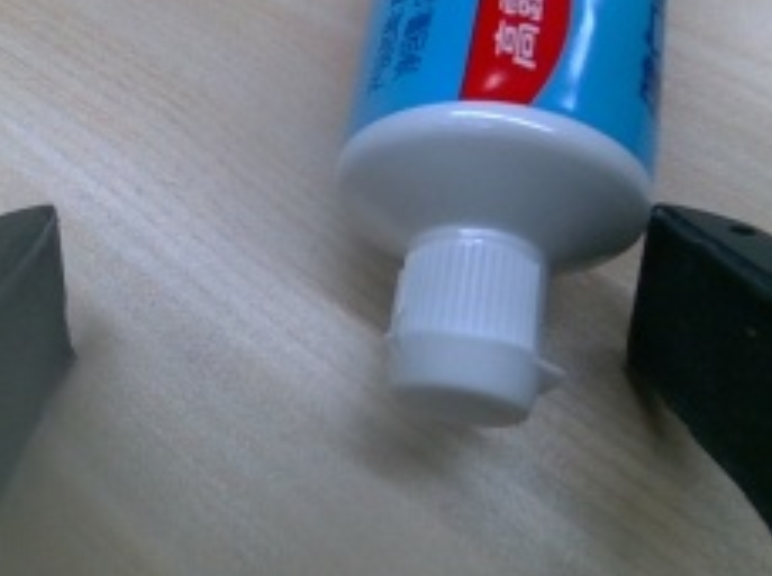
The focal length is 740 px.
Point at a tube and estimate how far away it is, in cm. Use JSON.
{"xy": [500, 153], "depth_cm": 7.8}
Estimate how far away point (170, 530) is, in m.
0.09
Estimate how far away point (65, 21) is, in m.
0.13
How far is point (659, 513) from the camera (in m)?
0.09
